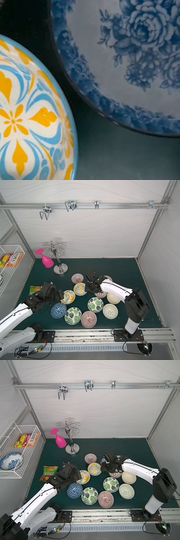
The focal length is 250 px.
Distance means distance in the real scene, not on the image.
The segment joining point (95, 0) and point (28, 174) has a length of 125 millimetres.
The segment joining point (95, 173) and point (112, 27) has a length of 98 millimetres.
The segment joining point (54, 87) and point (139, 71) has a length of 59 millimetres.
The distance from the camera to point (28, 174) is 181 millimetres.
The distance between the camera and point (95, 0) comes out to 167 millimetres.
